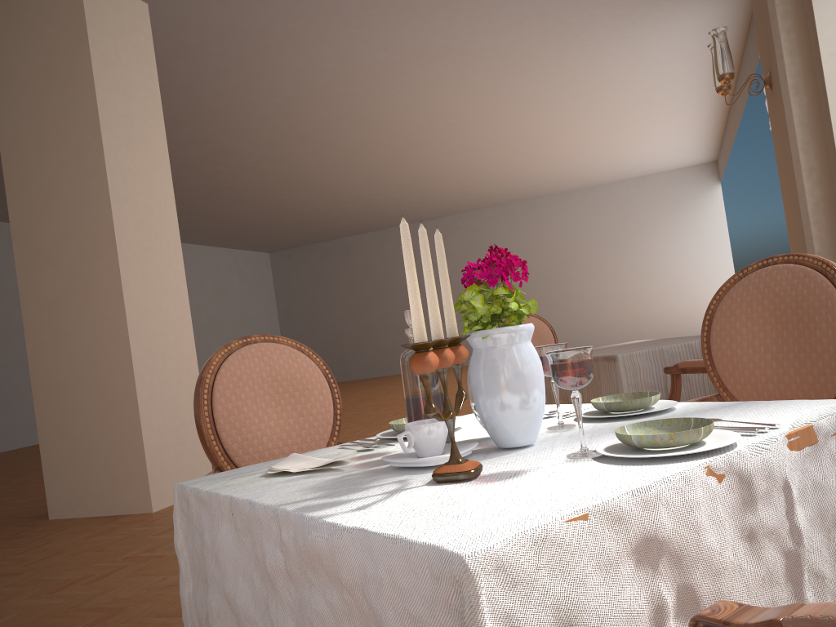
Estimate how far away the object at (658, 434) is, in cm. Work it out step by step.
Edge pixels: (617, 437), (713, 428)
Actual size: about 12.0 cm
Apparent size = sqrt((713 - 617)^2 + (437 - 428)^2) = 96 px
Focal length: about 720 px
Depth = focal length * actual size / apparent size = 720 * 12.0 / 96 = 90.0 cm
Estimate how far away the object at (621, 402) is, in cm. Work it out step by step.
Edge pixels: (592, 405), (660, 396)
Actual size: about 11.8 cm
Apparent size = sqrt((660 - 592)^2 + (405 - 396)^2) = 69 px
Depth = focal length * actual size / apparent size = 720 * 11.8 / 69 = 123.1 cm
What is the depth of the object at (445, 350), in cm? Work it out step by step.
Edge pixels: (403, 219), (452, 482)
Actual size: about 33.5 cm
Apparent size = sqrt((452 - 403)^2 + (482 - 219)^2) = 268 px
Depth = focal length * actual size / apparent size = 720 * 33.5 / 268 = 90.0 cm
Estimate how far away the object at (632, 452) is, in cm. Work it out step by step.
Edge pixels: (600, 453), (739, 438)
Actual size: about 17.2 cm
Apparent size = sqrt((739 - 600)^2 + (453 - 438)^2) = 140 px
Depth = focal length * actual size / apparent size = 720 * 17.2 / 140 = 88.5 cm
